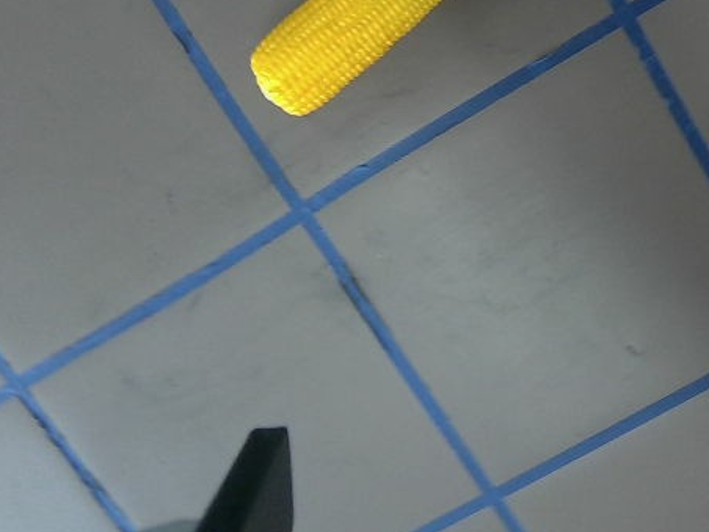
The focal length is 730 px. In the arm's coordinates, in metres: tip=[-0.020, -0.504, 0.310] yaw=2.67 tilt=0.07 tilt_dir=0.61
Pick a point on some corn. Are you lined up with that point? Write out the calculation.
Corn: pixel (349, 24)
Spot straight below the gripper: (485, 187)
Gap right in the image ≈ -0.077 m
Gap up in the image ≈ 0.102 m
Image right, in the arm's axes = (cos(yaw), sin(yaw)) = (cos(2.67), sin(2.67)) = (-0.891, 0.454)
Image up, in the arm's axes = (-sin(yaw), cos(yaw)) = (-0.454, -0.891)
Move = gap right × image right + gap up × image up = -0.077 × (-0.891, 0.454) + 0.102 × (-0.454, -0.891) = (0.022, -0.126) m
Goal = tip + move = (-0.020, -0.504) + (0.022, -0.126) = (0.002, -0.630) m
Length of the move = √(0.022² + (-0.126)²) = 0.128 m
Lined up (within 0.02 m)? 0.128 ≥ 0.02, so no
